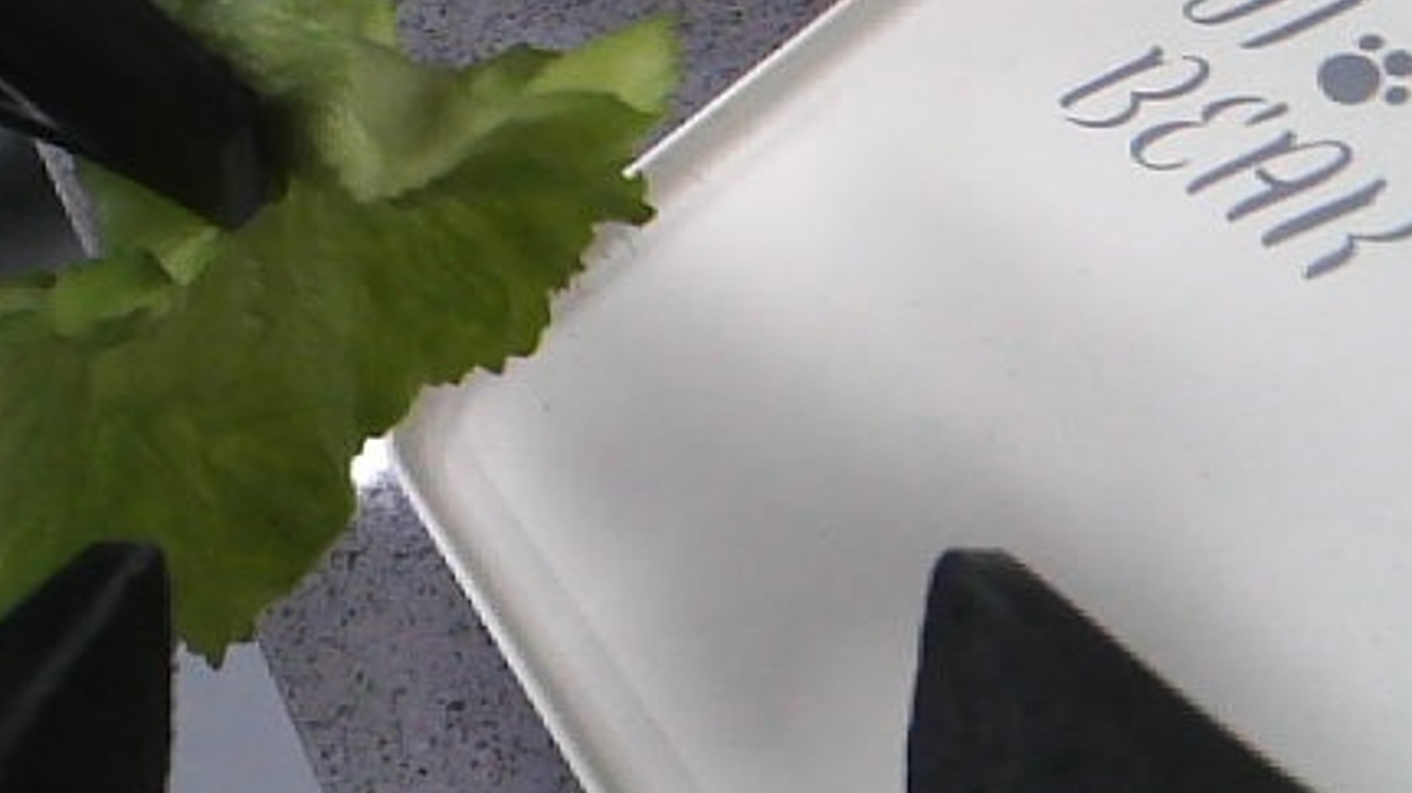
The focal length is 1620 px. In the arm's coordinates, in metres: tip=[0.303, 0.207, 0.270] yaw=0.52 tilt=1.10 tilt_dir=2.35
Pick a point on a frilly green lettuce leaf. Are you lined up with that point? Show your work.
Frilly green lettuce leaf: at (178, 391)
Spot straight below the gripper: below the image
Gap right in the image: about -0.072 m
Gap up in the image: about 0.068 m
Image right, in the arm's axes = (cos(yaw), sin(yaw)) = (cos(0.52), sin(0.52)) = (0.868, 0.497)
Image up, in the arm's axes = (-sin(yaw), cos(yaw)) = (-0.497, 0.868)
Move = gap right * image right + gap up * image up = -0.072 * (0.868, 0.497) + 0.068 * (-0.497, 0.868) = (-0.096, 0.023) m
New position = tip + move = (0.303, 0.207) + (-0.096, 0.023) = (0.207, 0.230) m
Distance to move = sqrt((-0.096)^2 + 0.023^2) = 0.099 m
Lined up (within 0.02 m)? 0.099 >= 0.02, so no
